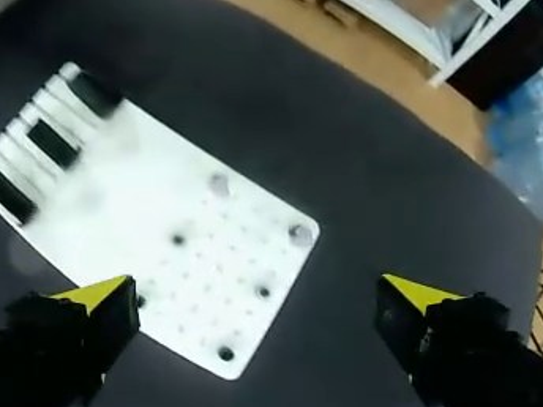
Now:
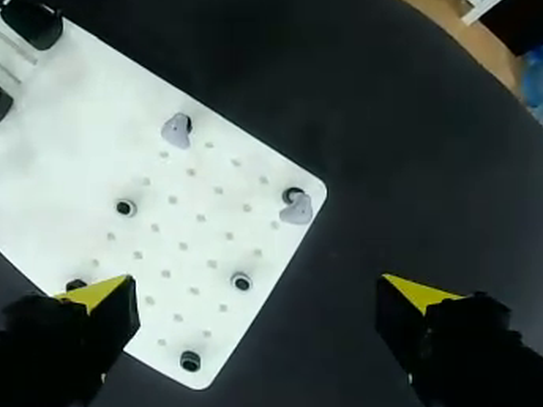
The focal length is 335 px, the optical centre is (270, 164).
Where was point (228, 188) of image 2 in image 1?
[250, 227]
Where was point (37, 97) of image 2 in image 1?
[99, 155]
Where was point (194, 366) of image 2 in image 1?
[229, 358]
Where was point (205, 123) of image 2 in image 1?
[233, 180]
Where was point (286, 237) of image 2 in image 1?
[293, 260]
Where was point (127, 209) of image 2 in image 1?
[179, 241]
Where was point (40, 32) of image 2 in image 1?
[105, 106]
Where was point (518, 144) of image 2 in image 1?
[466, 188]
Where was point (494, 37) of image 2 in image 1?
[460, 95]
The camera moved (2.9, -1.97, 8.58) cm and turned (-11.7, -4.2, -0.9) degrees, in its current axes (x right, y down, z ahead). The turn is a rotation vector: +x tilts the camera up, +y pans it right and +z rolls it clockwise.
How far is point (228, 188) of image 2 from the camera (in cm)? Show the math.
In image 1: (250, 227)
Lens distortion: small
With the camera's turn undone = (250, 227) rotated by (11.7, 4.2, 0.9) degrees = (274, 158)
Disparity in x = 274 − 228 = 46 px
Pixels from centre = 274 − 270 = 4 px
Depth = (focal length × move right − pixels from centre × move ahead) / disparity = (335 × 2.9 − 4 × 8.58) / 46 = (971.5 − 34.32) / 46 = 937.18 / 46 = 20.4 cm
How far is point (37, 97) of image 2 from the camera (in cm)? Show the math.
In image 1: (99, 155)
Lens distortion: too large to triangulate
Depth ≈ 18.3 cm
